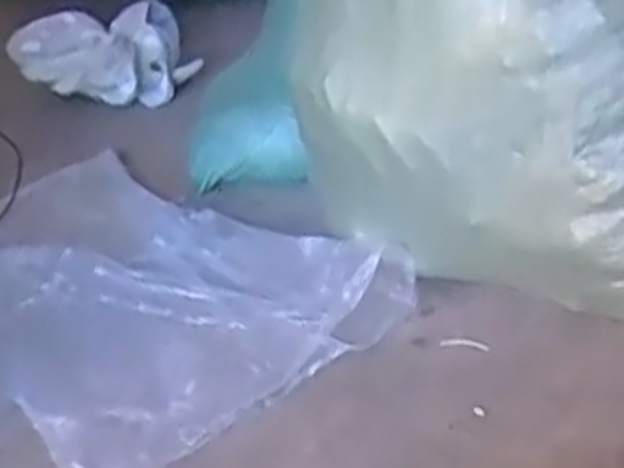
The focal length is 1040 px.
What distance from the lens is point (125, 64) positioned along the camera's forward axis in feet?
8.313

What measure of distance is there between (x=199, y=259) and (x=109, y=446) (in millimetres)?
509

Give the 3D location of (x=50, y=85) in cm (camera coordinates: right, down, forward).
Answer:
(-60.6, -33.9, 246.3)

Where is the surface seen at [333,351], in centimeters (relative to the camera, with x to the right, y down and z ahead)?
(3.1, 16.9, 147.4)

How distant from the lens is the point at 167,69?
2592 mm

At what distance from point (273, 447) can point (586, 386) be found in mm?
458

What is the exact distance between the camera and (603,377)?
4.768 feet

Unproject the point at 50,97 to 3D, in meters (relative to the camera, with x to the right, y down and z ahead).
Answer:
(-0.600, -0.307, 2.436)

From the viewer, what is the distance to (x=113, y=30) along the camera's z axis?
2610mm

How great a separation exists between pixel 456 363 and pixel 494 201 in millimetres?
231

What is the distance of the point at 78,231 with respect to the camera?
1.972 m

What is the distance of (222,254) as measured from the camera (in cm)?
174.2

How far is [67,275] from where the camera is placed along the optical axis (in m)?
1.733

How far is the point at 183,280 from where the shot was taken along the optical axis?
1.701 metres

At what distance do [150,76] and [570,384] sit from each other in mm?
1502

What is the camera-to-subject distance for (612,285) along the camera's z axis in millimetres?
1425

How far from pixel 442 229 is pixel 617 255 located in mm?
262
